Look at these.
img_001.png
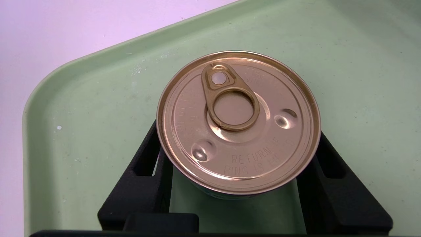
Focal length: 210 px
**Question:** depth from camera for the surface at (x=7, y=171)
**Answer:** Looks like 12.6 cm.

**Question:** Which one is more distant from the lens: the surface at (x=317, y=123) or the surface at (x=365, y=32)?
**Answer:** The surface at (x=365, y=32) is further away.

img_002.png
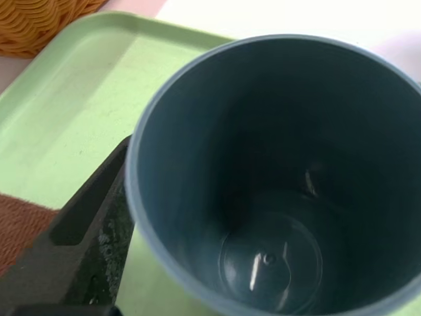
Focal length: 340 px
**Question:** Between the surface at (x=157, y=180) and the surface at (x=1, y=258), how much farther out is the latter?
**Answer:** About 3.5 cm further away.

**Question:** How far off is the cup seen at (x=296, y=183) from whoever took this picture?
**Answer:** It's roughly 14.0 cm from the lens.

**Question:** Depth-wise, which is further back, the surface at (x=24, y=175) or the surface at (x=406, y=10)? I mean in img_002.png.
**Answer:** The farther one is the surface at (x=406, y=10).

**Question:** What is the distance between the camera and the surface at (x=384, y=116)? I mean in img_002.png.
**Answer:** I'd say 8.4 cm.

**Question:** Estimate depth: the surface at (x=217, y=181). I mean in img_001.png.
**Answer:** 7.7 cm from the camera.

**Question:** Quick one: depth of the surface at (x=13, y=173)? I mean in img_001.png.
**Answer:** 12.5 cm or so.

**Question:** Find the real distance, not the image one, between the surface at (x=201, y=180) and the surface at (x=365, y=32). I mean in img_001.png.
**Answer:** approx 15.8 cm

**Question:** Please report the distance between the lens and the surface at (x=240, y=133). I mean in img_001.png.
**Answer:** That's 8.5 cm.

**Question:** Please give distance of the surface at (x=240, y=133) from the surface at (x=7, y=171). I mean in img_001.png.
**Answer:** ~14.2 cm

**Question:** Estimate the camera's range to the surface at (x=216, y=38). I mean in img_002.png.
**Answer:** Roughly 23.0 cm.

